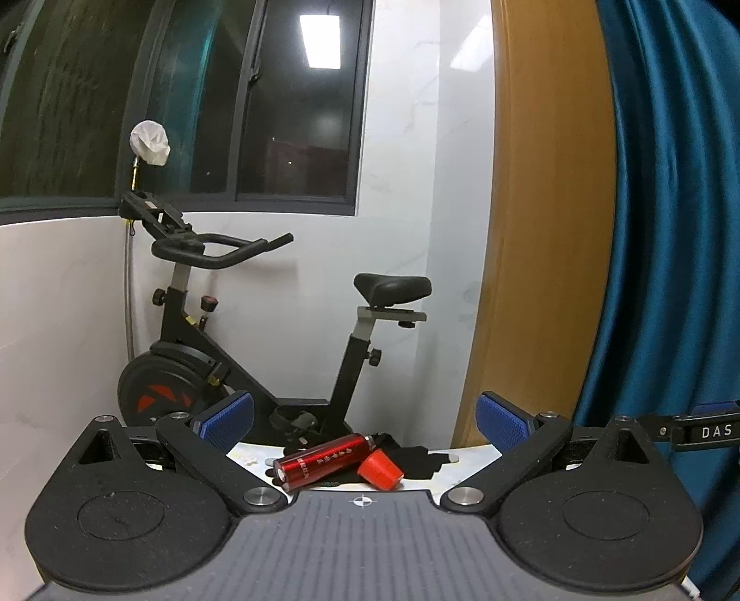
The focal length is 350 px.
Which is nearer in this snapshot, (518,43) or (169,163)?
(518,43)

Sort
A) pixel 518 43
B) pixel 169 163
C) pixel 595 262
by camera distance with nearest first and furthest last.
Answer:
pixel 518 43
pixel 595 262
pixel 169 163

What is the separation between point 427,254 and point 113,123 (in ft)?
4.14

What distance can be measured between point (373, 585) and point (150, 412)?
3.746 feet

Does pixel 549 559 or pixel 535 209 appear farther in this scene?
pixel 535 209

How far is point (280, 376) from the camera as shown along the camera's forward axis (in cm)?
116.4

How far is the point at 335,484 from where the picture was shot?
0.55m

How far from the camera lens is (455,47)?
0.75m

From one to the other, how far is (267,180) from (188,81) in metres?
0.55

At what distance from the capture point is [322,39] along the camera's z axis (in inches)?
35.75

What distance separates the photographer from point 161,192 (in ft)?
3.33

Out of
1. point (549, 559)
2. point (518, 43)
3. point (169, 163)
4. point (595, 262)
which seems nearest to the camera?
point (549, 559)

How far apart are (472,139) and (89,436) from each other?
82.7 cm

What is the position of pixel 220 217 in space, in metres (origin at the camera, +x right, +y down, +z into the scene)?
(-0.507, -0.311, 1.045)

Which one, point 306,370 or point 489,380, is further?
point 306,370

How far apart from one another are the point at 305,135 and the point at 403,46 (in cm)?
47.5

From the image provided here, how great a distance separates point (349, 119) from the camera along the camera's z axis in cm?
99.5

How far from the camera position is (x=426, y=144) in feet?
3.30

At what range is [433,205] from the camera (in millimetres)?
1062

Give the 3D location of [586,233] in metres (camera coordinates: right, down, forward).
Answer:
(0.442, -0.157, 0.585)

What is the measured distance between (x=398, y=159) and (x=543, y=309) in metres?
0.68

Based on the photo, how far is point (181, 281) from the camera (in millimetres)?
801

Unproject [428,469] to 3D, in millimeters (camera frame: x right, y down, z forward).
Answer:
(115, 315, 617)
